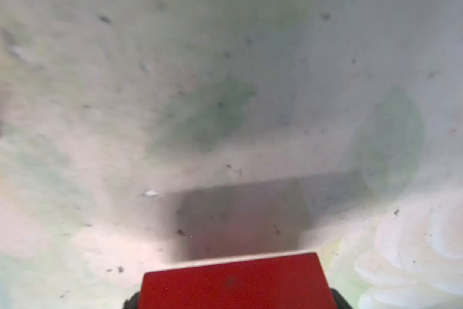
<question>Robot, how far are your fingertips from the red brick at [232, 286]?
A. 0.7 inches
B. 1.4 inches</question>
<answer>A</answer>
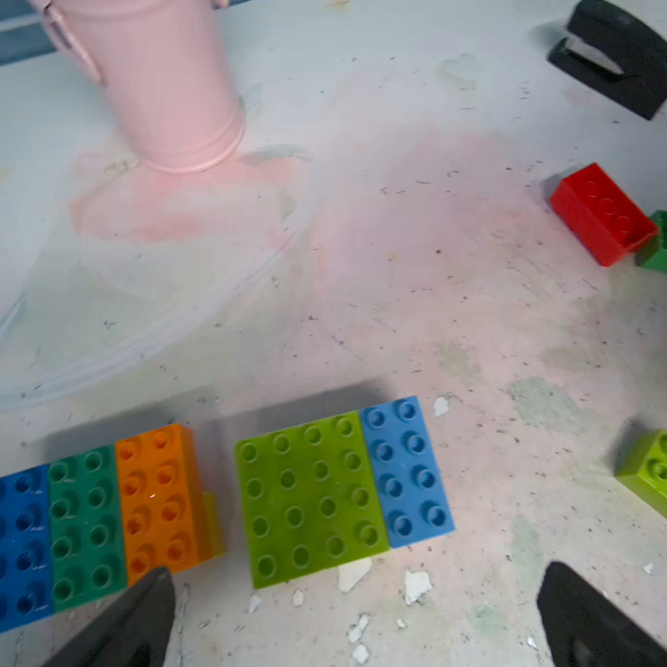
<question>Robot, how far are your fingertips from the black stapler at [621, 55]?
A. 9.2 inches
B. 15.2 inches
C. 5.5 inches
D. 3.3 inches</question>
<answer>B</answer>
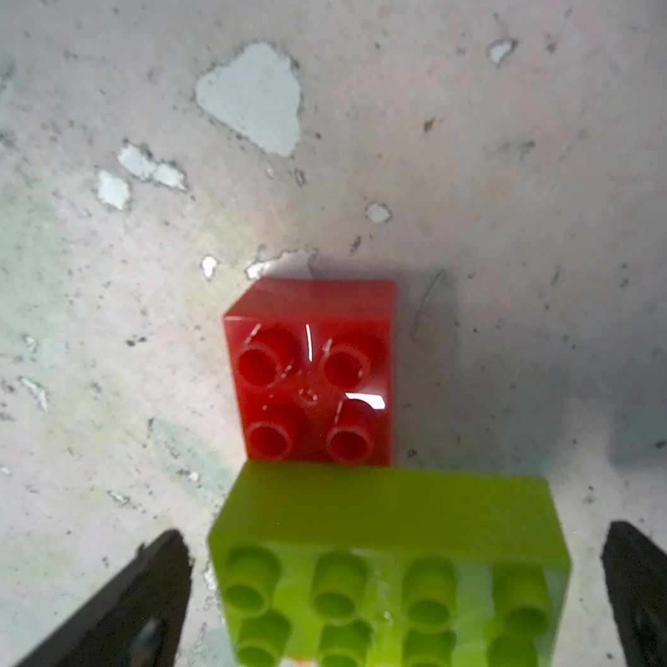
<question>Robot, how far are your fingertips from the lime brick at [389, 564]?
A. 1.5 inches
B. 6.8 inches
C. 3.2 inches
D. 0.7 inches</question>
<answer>D</answer>
